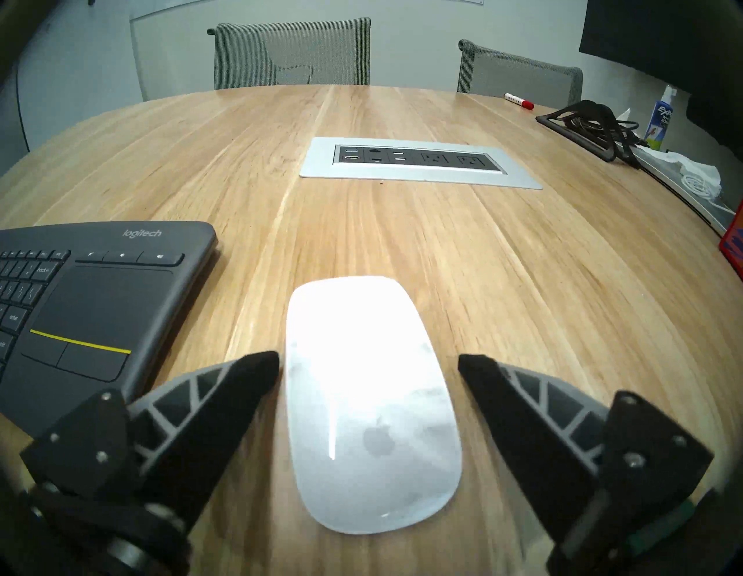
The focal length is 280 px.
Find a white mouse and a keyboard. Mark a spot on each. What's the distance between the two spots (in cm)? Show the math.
White mouse: pixel (375, 444), depth ≈ 8.8 cm
Keyboard: pixel (94, 295), depth ≈ 12.1 cm
Difference in the image plane ≈ 15.0 cm
Depth difference = 12.1 - 8.8 = 3.3 cm
Total distance = √(difference in the image plane² + depth difference²) = √(15.0² + 3.3²) = 15.4 cm
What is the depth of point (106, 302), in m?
0.12
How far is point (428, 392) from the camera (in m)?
0.10
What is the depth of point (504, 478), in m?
0.09
